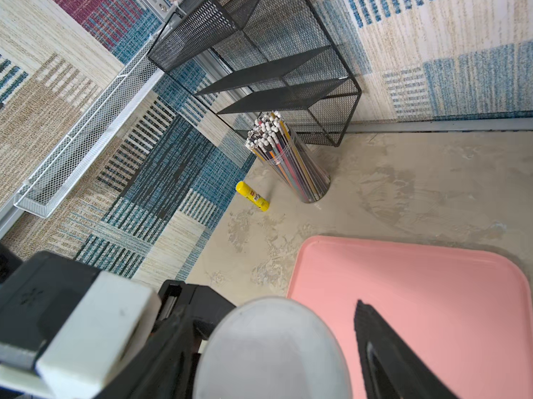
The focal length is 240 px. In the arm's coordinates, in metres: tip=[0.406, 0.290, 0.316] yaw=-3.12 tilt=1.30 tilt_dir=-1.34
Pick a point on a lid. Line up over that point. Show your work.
Lid: at (269, 351)
Spot straight below the gripper: (275, 322)
Gap right in the image: about 0.000 m
Gap up in the image: about -0.010 m
Image right, in the arm's axes = (cos(yaw), sin(yaw)) = (cos(-3.12), sin(-3.12)) = (-1.000, -0.022)
Image up, in the arm's axes = (-sin(yaw), cos(yaw)) = (0.022, -1.000)
Move = gap right * image right + gap up * image up = 0.000 * (-1.000, -0.022) + (-0.010) * (0.022, -1.000) = (0.000, 0.010) m
Target = tip + move = (0.406, 0.290) + (0.000, 0.010) = (0.406, 0.300) m
Length of the move = sqrt(0.000^2 + 0.010^2) = 0.010 m
Lined up already (within 0.02 m)? 0.010 < 0.02, so yes
